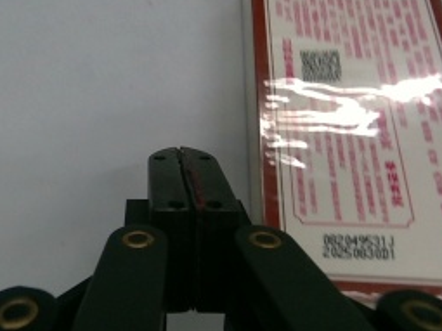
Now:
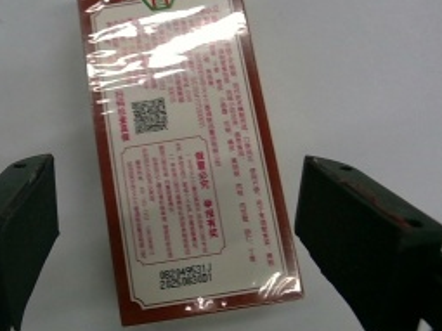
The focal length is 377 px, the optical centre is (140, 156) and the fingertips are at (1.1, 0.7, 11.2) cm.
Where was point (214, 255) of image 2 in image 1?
[398, 228]
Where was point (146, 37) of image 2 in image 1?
out of view
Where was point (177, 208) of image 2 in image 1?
[350, 165]
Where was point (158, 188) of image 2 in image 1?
[327, 139]
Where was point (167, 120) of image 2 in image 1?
[341, 73]
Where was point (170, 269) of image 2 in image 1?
[338, 234]
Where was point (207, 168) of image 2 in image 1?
[389, 128]
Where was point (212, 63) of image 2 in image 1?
[397, 25]
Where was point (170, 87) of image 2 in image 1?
[346, 42]
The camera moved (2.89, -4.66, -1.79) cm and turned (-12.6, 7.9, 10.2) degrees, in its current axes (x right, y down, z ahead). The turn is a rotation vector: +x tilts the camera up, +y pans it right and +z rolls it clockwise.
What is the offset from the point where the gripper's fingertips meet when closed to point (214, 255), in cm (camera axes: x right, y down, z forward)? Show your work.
Match in image 1: (398, 228)
Lens distortion: small
Without the rotation = (398, 228) rotated by (12.6, -7.9, -10.2) degrees = (328, 104)
Shift in y = 104 - 255 = -151 px
Pixels from centre = 104 - 156 = -52 px
Depth = (focal length × move down - pixels from centre × move ahead) / shift = (377 × (-4.66) - (-52) × (-1.79)) / (-151) = (-1756.82 - 93.08) / (-151) = -1849.9 / (-151) = 12.3 cm
Right of the camera = (x - centre x) × depth / focal length = (214 - 140) × 12.3 / 377 = 2.4 cm
Down from the camera = (y - centre y) × depth / focal length = (255 - 156) × 12.3 / 377 = 3.2 cm
Offset = (right, down, depth) - fingertips = (2.4, 3.2, 12.3) - (1.1, 0.7, 11.2) = (1.3, 2.5, 1.1) cm
If I closed now, would that point be between the fingertips? no
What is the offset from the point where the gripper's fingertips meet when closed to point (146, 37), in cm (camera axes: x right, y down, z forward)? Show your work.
Match in image 1: out of view, so can't triangulate
Depth ≈ 13.3 cm
Right of the camera = (x - centre x) × depth / focal length = (146 - 140) × 13.3 / 377 = 0.2 cm
Down from the camera = (y - centre y) × depth / focal length = (37 - 156) × 13.3 / 377 = -4.2 cm
Offset = (right, down, depth) - fingertips = (0.2, -4.2, 13.3) - (1.1, 0.7, 11.2) = (-0.9, -4.9, 2.1) cm
If I closed now, would that point be between the fingertips? no
